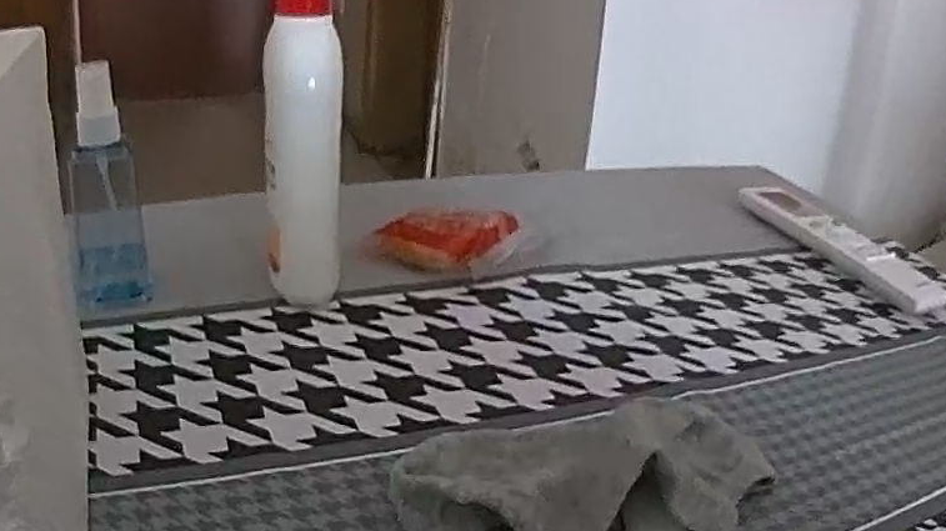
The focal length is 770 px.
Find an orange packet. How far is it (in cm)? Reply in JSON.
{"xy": [450, 238], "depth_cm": 43.4}
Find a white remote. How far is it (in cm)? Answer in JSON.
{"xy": [844, 248], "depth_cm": 47.5}
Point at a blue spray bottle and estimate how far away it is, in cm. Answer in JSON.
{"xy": [109, 216], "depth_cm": 37.4}
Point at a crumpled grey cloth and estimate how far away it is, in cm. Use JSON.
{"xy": [575, 479], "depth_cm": 26.9}
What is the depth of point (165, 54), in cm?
351.9
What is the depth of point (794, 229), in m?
0.515
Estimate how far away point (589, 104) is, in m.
1.441
